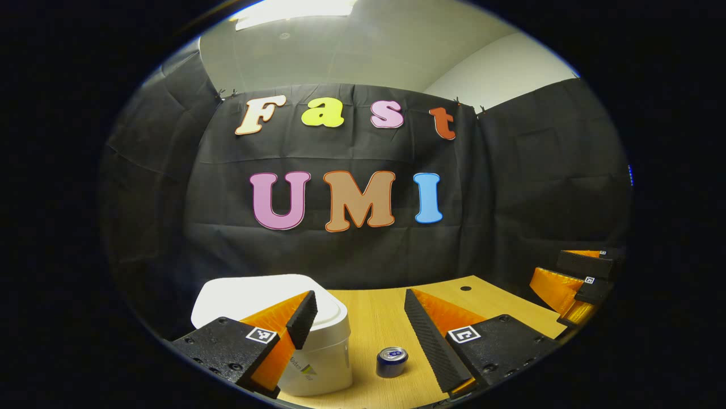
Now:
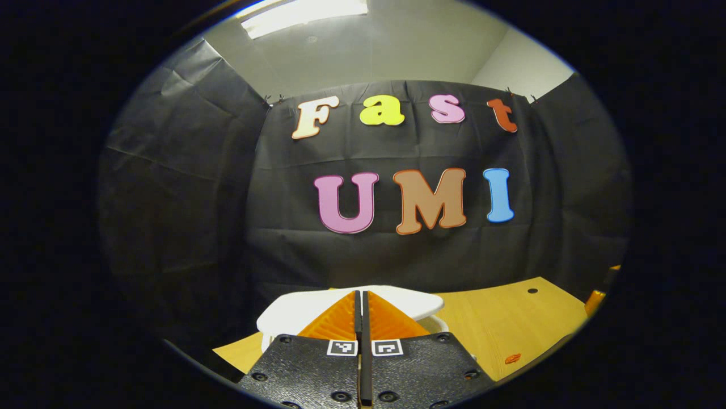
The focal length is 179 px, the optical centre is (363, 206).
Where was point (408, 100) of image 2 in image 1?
[351, 104]
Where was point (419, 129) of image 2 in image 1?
[356, 132]
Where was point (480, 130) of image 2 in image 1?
[416, 136]
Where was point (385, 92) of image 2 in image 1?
[331, 95]
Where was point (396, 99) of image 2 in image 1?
[339, 102]
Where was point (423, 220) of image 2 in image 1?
[351, 219]
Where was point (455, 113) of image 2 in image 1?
[394, 119]
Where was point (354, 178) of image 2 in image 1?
[287, 176]
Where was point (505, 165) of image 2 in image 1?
[437, 170]
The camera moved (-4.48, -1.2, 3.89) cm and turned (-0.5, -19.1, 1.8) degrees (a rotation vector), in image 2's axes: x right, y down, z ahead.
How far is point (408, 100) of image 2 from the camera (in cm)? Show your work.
Same point in image 1: (351, 104)
Lens distortion: too large to triangulate
Depth by eye ≈ 78.0 cm
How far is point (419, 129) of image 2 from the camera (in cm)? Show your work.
Same point in image 1: (356, 132)
Lens distortion: too large to triangulate
Depth by eye ≈ 76.3 cm
